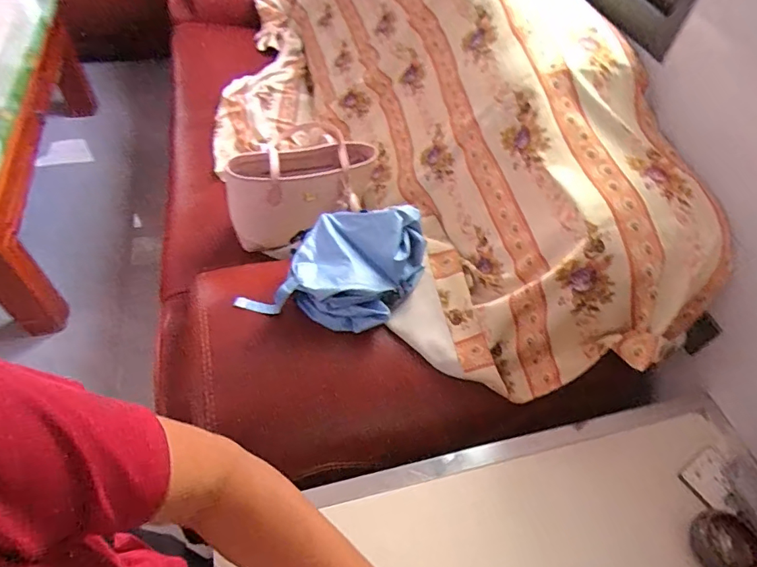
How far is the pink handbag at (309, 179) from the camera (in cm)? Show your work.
Edge pixels: (230, 219), (373, 146)
Real size ≈ 38.0 cm
Size in the image = √((373 − 230)² + (219 − 146)²) = 161 px
Focal length ≈ 470 px
Distance from the camera = focal length × real size ÷ size in the image = 470 × 38.0 ÷ 161 = 110.9 cm
